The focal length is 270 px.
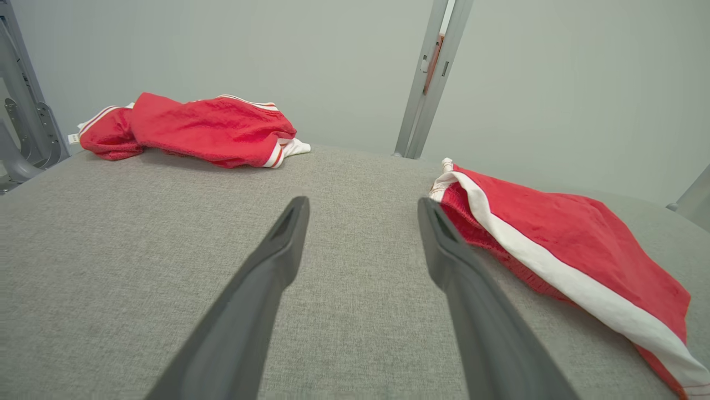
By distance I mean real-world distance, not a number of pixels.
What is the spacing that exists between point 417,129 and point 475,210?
0.530 meters

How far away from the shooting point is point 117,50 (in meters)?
0.632

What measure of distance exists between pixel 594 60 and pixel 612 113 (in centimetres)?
17.0

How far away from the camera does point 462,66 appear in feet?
2.143

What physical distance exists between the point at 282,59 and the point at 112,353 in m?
0.648

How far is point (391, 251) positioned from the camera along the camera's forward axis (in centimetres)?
25.7

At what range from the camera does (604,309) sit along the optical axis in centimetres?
20.1

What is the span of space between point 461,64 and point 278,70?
446mm

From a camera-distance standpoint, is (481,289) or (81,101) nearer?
(481,289)

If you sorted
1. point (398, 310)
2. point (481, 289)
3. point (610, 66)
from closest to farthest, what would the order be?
point (481, 289) < point (398, 310) < point (610, 66)

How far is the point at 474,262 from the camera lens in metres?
0.076

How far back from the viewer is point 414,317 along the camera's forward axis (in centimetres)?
20.7

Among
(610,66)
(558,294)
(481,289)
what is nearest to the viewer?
(481,289)

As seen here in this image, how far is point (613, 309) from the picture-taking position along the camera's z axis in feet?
0.657

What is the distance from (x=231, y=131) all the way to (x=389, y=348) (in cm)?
31.7

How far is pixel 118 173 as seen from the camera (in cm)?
29.8

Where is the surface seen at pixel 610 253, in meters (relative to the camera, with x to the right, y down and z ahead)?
(0.221, 0.054, 0.226)

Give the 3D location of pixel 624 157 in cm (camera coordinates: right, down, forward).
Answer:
(80.5, -10.0, 78.1)

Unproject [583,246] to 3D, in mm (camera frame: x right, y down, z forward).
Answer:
(201, 49, 233)

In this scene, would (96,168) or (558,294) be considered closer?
(558,294)

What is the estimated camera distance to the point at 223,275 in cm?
21.0

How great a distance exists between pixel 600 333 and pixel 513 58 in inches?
24.83

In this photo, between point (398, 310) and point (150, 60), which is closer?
point (398, 310)
